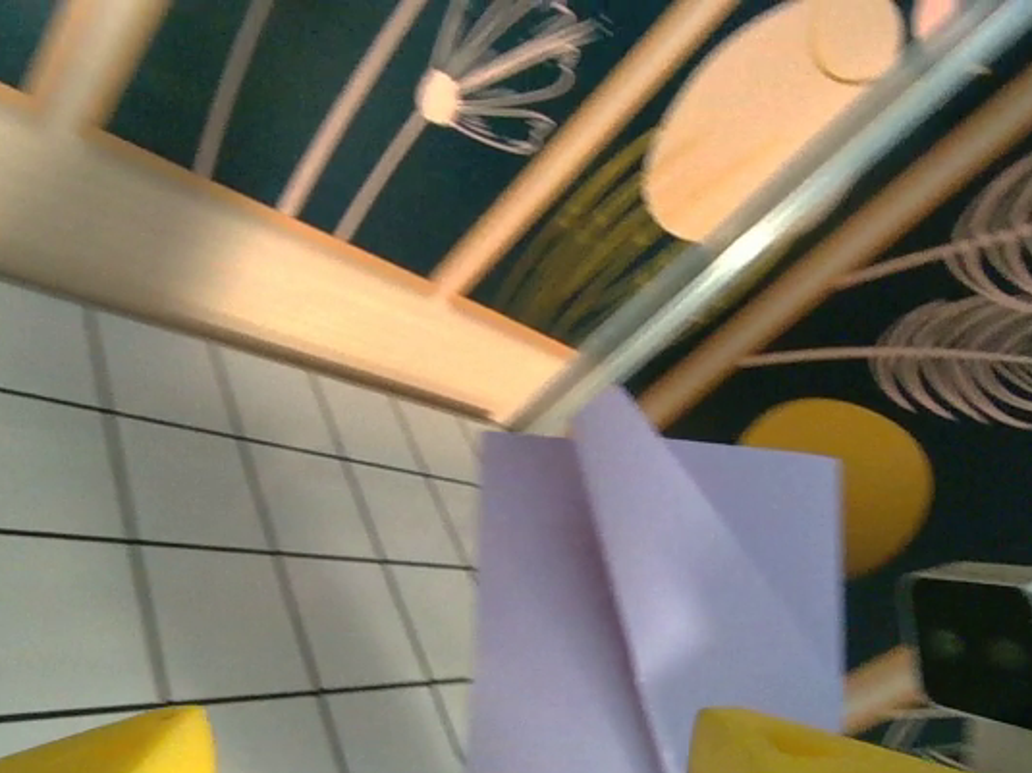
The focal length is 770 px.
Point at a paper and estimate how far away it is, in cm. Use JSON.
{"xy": [641, 606], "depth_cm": 17.1}
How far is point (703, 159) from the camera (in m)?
0.719
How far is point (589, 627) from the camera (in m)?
0.181
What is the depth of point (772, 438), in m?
0.772
